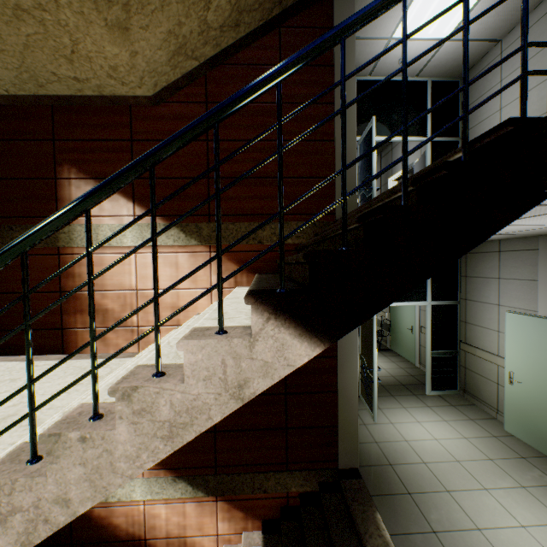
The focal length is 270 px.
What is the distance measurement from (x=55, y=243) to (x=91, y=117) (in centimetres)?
173

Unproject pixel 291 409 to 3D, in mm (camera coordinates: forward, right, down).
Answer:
(3869, 260, 1929)

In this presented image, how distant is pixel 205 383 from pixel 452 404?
636 cm

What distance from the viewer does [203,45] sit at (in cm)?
323

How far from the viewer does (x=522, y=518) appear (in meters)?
3.10

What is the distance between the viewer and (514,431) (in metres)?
4.50

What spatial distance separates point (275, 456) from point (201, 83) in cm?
525

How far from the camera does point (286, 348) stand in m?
1.10

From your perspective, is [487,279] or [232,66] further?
[487,279]

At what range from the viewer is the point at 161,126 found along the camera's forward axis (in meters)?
3.66

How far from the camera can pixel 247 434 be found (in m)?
3.85

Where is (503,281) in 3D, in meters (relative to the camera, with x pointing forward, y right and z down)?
(4.88, 4.11, 0.14)

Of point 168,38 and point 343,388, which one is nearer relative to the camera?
point 168,38

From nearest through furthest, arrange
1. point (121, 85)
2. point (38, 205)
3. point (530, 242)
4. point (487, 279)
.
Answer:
1. point (121, 85)
2. point (38, 205)
3. point (530, 242)
4. point (487, 279)

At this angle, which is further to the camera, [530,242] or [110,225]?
[530,242]

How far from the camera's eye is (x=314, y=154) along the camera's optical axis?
377 cm

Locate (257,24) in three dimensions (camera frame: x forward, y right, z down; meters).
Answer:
(3.42, -0.20, -3.12)

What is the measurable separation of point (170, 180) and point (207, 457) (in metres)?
3.87

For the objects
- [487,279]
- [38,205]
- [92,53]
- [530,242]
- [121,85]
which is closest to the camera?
[92,53]

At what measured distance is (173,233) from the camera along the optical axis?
3.69 m

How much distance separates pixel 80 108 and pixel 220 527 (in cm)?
607

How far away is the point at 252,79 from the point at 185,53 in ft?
2.99

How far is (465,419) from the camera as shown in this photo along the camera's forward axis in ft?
16.6
